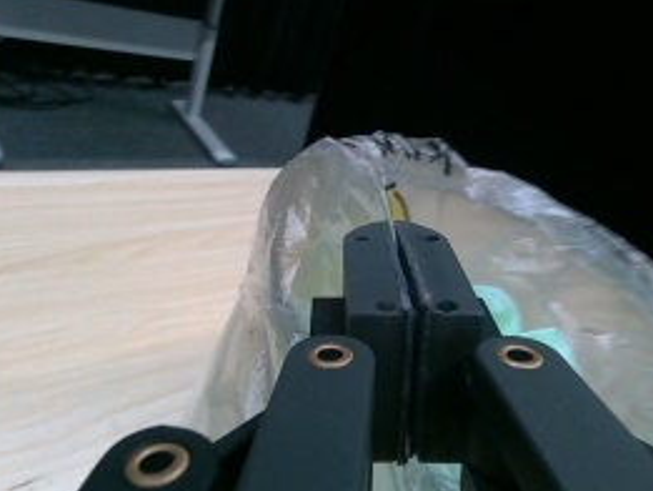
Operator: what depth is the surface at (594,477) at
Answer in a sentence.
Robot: Looking through the camera, the surface at (594,477) is about 0.05 meters away.
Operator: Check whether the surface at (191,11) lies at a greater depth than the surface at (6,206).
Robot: Yes.
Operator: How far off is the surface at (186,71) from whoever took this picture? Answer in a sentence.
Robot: The estimated depth of the surface at (186,71) from the camera is 2.62 meters.
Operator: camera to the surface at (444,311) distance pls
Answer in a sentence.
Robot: The distance from the camera to the surface at (444,311) comes out to 0.08 meters.
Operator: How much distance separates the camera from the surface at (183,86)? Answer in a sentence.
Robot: The distance between the lens and the surface at (183,86) is 2.65 meters.
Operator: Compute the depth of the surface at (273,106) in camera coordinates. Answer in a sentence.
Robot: The range from the camera to the surface at (273,106) is 2.80 meters.
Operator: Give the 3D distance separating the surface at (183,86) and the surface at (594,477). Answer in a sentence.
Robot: The actual distance between the surface at (183,86) and the surface at (594,477) is close to 2.82 meters.
